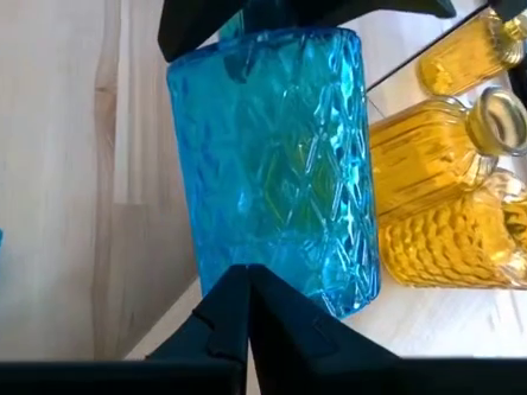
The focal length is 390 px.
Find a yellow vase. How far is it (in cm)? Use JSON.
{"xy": [483, 48], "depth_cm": 36.4}
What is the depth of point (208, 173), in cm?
12.4
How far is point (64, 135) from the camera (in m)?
0.251
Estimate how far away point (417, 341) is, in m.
0.268
